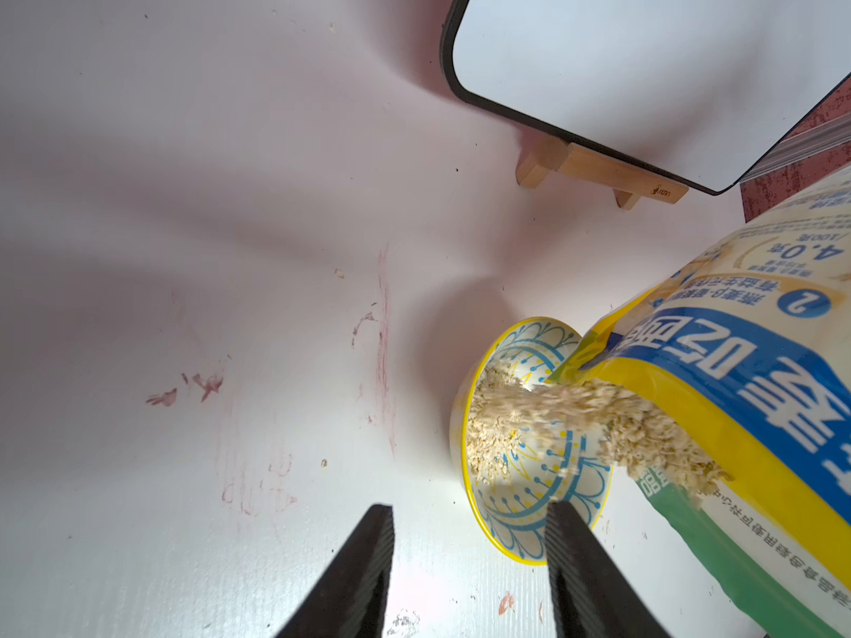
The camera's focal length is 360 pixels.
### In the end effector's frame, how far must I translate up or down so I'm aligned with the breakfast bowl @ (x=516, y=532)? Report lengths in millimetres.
90 millimetres down.

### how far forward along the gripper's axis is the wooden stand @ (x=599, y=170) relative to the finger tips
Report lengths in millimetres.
~225 millimetres.

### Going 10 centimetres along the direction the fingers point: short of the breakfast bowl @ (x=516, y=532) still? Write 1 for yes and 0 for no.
0

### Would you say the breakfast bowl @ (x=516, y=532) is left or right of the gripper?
Right.

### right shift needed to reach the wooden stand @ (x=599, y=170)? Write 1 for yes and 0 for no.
1

